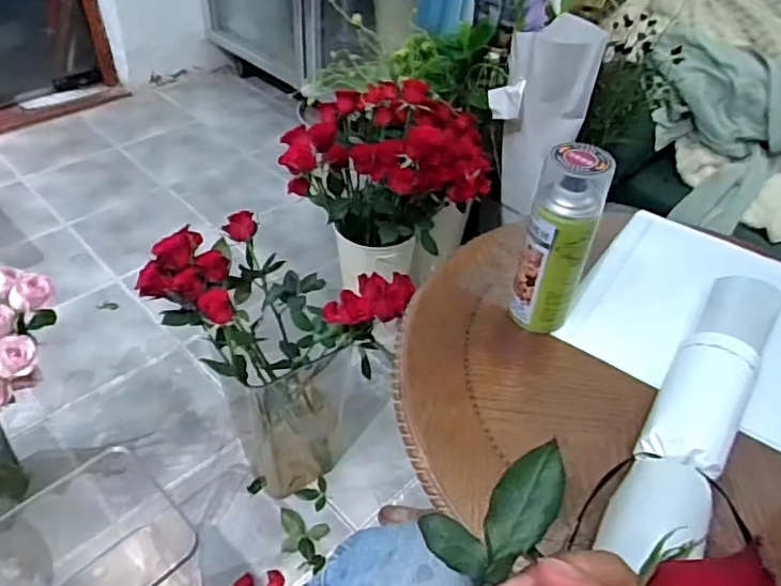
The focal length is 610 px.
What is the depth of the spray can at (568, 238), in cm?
62.1
